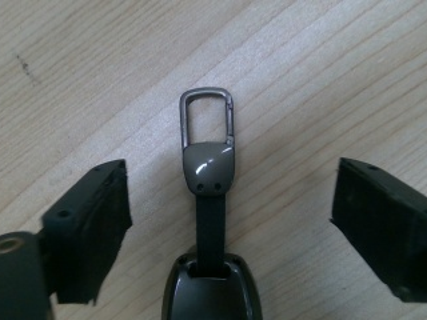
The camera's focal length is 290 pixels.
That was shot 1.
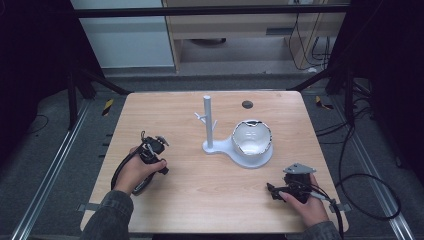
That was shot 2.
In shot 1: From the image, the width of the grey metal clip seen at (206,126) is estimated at 21 mm.
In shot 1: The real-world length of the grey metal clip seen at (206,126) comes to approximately 43 mm.
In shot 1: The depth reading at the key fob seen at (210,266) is 109 mm.
